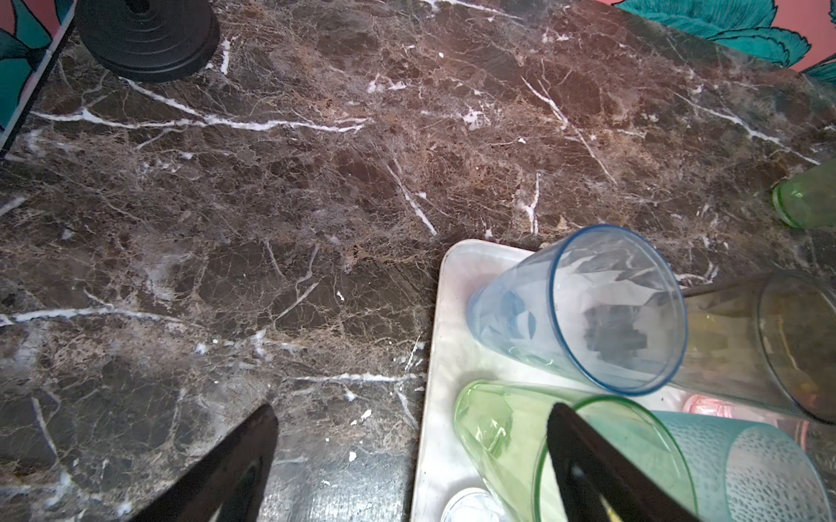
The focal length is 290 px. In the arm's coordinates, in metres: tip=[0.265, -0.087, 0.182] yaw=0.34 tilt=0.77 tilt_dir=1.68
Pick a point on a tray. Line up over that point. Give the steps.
Tray: at (463, 361)
Where the gripper would land: (368, 371)
Error right in the picture: about 0.085 m
Error up in the picture: about 0.006 m
Picture right, in the arm's axes = (cos(yaw), sin(yaw)) = (cos(0.34), sin(0.34)) = (0.943, 0.333)
Picture up, in the arm's axes = (-sin(yaw), cos(yaw)) = (-0.333, 0.943)
Move = error right * picture right + error up * picture up = 0.085 * (0.943, 0.333) + 0.006 * (-0.333, 0.943) = (0.078, 0.034) m
New position = tip + move = (0.265, -0.087) + (0.078, 0.034) = (0.343, -0.053) m
Distance to move = sqrt(0.078^2 + 0.034^2) = 0.085 m
Lined up before moving (within 0.02 m)? 0.085 >= 0.02, so no
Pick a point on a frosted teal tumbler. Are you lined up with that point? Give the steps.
Frosted teal tumbler: at (756, 477)
Where the gripper would land: (368, 371)
Error right in the picture: about 0.215 m
Error up in the picture: about -0.049 m
Picture right, in the arm's axes = (cos(yaw), sin(yaw)) = (cos(0.34), sin(0.34)) = (0.943, 0.333)
Picture up, in the arm's axes = (-sin(yaw), cos(yaw)) = (-0.333, 0.943)
Move = error right * picture right + error up * picture up = 0.215 * (0.943, 0.333) + (-0.049) * (-0.333, 0.943) = (0.219, 0.025) m
New position = tip + move = (0.265, -0.087) + (0.219, 0.025) = (0.484, -0.062) m
Distance to move = sqrt(0.219^2 + 0.025^2) = 0.220 m
Lined up (within 0.02 m)? 0.220 >= 0.02, so no
